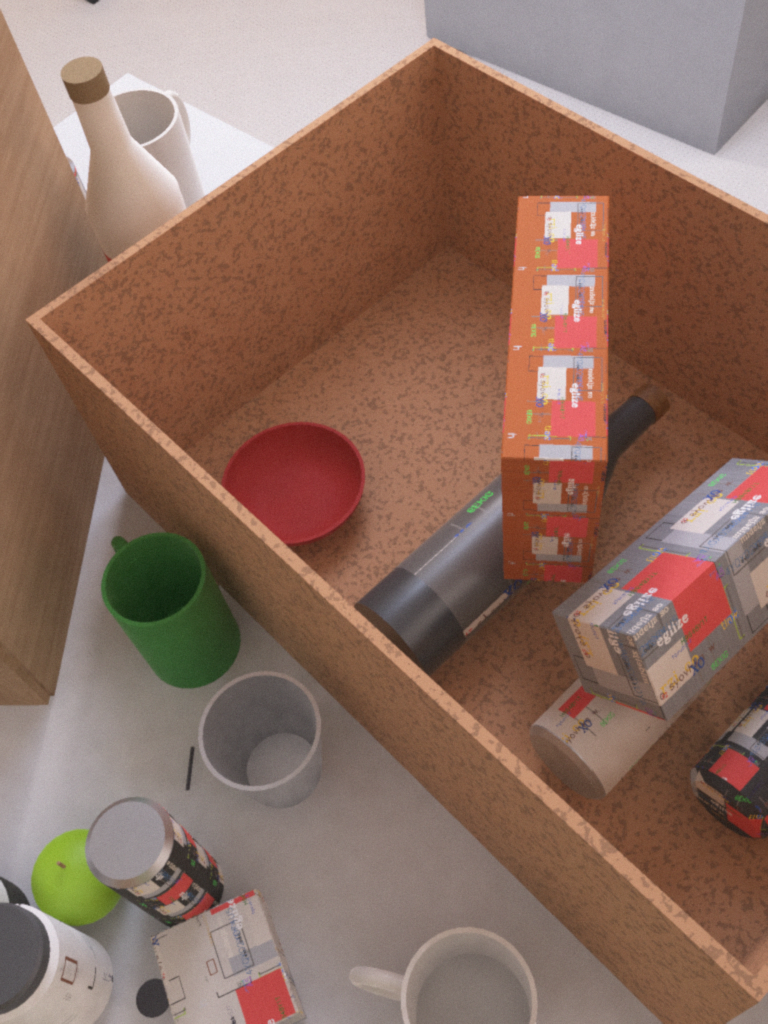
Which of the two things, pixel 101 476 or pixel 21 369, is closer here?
pixel 21 369

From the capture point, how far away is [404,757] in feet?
2.359

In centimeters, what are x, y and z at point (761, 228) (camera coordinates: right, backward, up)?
(25.4, -69.9, 19.1)

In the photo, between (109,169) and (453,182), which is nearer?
(109,169)

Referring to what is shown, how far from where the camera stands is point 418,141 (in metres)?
0.889

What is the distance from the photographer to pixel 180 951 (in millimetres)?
668

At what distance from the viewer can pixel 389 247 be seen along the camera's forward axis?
3.115ft

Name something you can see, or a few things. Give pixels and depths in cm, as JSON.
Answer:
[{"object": "mug", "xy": [459, 981], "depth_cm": 66.6}, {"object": "bowl", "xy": [297, 480], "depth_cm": 88.2}]

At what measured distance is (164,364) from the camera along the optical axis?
83.1 centimetres

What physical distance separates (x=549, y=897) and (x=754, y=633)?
0.695 ft

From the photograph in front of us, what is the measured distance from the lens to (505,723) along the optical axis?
75.4 centimetres

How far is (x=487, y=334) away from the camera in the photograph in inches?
37.42

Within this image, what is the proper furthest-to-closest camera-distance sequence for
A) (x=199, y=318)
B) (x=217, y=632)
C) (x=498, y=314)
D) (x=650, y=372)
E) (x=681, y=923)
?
(x=498, y=314) → (x=650, y=372) → (x=199, y=318) → (x=217, y=632) → (x=681, y=923)

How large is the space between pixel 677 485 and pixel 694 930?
0.442 metres

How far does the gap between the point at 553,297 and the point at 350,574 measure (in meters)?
0.289

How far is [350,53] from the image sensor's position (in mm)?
2540

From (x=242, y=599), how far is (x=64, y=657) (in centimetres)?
15.3

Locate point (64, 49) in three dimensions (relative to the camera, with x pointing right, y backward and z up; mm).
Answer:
(-825, -2676, 1194)
